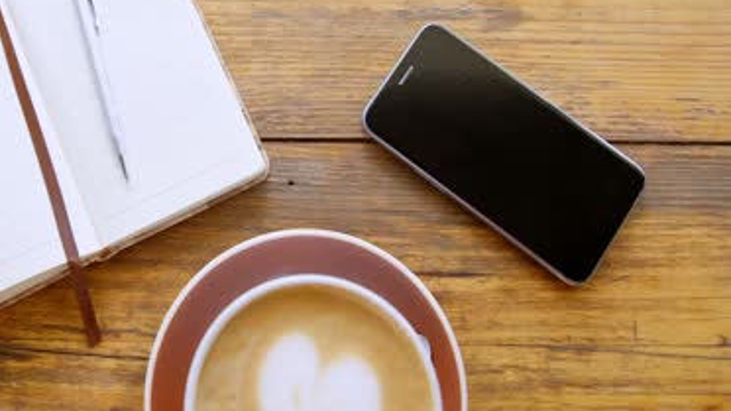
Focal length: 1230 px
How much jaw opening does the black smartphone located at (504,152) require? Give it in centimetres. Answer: 6.5 centimetres
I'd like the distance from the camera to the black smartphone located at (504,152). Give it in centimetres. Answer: 60.6 centimetres
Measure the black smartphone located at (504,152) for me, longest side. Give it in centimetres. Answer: 13.6 centimetres
